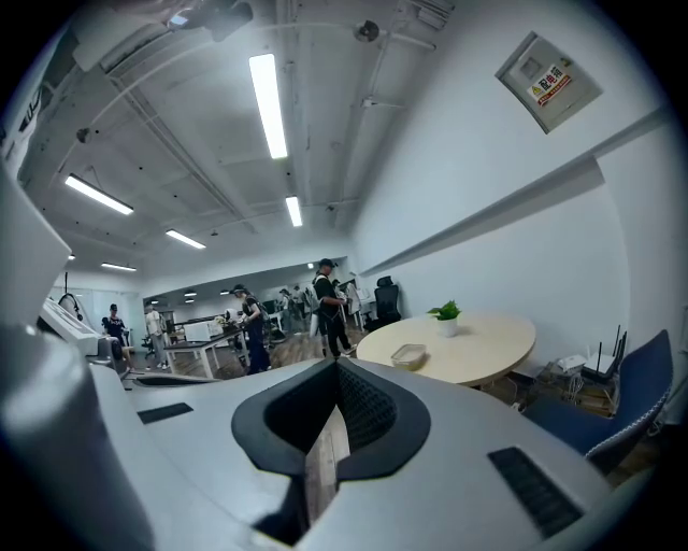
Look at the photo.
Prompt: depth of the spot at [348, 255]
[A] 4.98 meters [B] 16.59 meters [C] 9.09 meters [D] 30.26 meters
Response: [A] 4.98 meters

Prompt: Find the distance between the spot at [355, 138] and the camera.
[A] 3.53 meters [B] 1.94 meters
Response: [B] 1.94 meters

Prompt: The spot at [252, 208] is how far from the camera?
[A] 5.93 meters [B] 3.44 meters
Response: [B] 3.44 meters

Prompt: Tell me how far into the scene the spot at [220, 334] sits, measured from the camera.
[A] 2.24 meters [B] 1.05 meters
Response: [A] 2.24 meters

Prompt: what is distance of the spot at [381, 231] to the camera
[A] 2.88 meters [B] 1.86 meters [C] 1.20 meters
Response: [A] 2.88 meters

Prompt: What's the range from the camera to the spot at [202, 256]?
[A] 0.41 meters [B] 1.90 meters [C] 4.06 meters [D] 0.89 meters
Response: [C] 4.06 meters

